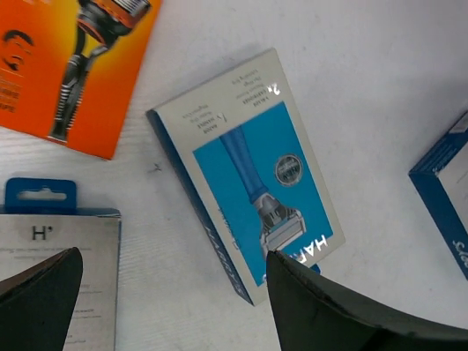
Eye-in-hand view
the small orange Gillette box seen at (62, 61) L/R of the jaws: left
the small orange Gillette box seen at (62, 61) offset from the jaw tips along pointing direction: 5.9 inches
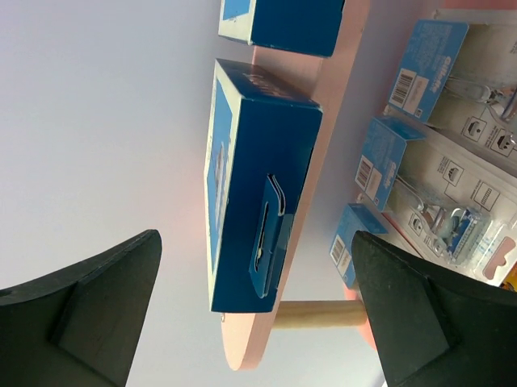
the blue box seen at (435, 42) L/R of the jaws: right
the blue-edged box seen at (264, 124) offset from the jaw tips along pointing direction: 0.7 inches
